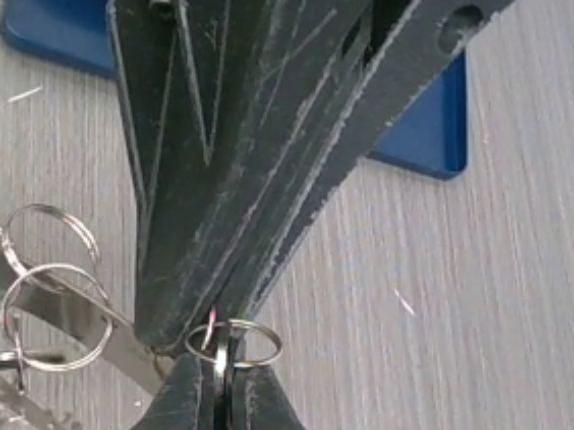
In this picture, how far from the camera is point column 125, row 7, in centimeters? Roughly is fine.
17 cm.
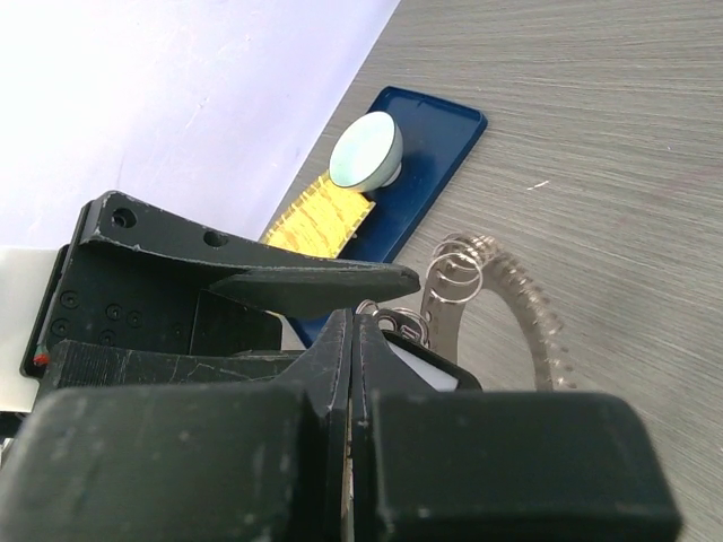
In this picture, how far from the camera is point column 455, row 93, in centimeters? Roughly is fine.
57 cm.
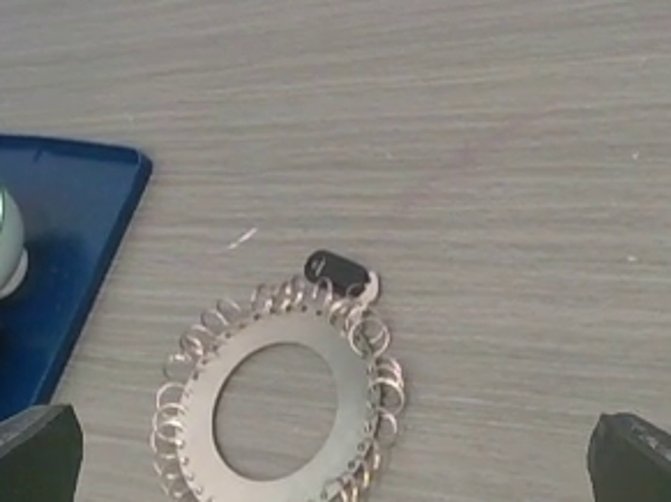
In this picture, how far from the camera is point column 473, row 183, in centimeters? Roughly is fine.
54 cm.
